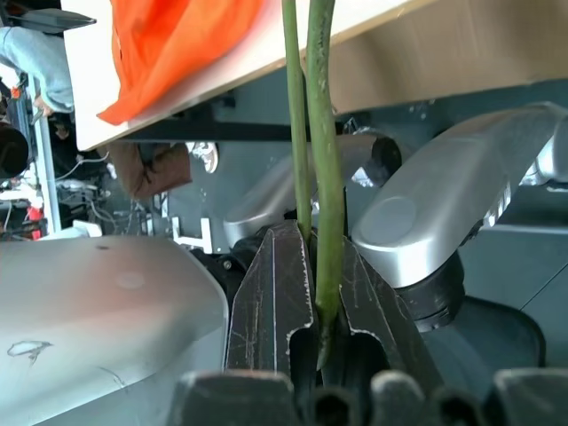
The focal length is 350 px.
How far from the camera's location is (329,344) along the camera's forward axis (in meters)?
0.065

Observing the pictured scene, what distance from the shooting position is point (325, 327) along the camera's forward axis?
65mm

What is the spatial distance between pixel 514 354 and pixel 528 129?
1.001ft

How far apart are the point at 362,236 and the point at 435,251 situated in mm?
60

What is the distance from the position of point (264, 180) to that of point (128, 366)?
0.371 m

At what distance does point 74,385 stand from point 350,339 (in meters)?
0.201

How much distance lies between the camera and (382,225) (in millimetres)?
302

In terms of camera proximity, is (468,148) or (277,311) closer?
(277,311)

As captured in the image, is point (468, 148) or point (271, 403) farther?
point (468, 148)

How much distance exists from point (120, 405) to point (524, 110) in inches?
18.78

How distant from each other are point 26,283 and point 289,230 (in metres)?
0.232

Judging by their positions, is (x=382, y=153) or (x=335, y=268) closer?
(x=335, y=268)

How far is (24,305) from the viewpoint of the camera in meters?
0.212

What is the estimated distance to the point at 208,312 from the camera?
26.6cm

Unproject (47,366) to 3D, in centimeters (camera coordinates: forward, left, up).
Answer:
(19.0, 12.9, -8.7)

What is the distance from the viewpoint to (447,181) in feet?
1.010

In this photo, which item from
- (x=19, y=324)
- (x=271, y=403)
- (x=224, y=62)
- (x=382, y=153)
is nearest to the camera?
(x=271, y=403)

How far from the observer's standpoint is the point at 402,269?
0.916 ft

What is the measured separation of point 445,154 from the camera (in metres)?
0.338

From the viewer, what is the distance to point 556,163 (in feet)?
1.409

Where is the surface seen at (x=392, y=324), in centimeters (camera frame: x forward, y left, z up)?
(6.0, -1.9, -2.0)

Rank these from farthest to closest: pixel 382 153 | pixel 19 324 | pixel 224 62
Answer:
pixel 382 153 > pixel 224 62 > pixel 19 324

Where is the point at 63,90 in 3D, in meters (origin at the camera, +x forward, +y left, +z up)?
(1.168, 0.736, 0.409)
